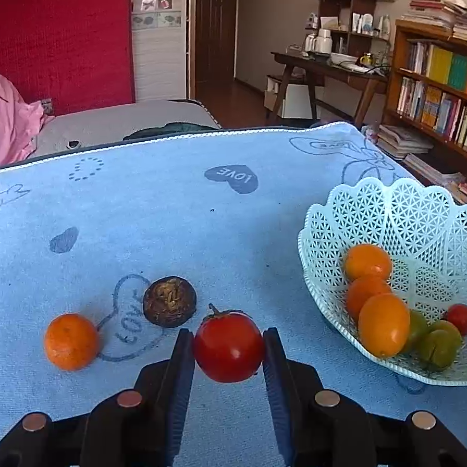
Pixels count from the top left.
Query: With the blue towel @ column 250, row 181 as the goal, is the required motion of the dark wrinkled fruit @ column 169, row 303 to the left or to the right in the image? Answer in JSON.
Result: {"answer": "right"}
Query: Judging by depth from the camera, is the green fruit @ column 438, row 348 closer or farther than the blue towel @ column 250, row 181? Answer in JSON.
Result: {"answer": "closer"}
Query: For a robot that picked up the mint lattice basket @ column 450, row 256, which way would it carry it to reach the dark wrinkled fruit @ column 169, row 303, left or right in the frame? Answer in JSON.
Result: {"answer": "left"}
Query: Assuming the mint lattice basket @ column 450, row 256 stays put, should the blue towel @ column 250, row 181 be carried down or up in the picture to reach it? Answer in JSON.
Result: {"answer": "down"}
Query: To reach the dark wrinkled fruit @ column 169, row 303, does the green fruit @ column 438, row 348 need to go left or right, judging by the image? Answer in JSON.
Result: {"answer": "left"}
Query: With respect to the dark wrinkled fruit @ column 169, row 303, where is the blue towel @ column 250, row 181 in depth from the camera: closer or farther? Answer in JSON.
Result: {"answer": "farther"}
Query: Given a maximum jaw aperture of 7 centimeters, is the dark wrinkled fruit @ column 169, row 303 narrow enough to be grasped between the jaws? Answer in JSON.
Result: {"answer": true}
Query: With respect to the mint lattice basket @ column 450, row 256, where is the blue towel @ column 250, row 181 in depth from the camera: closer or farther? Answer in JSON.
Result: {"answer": "farther"}
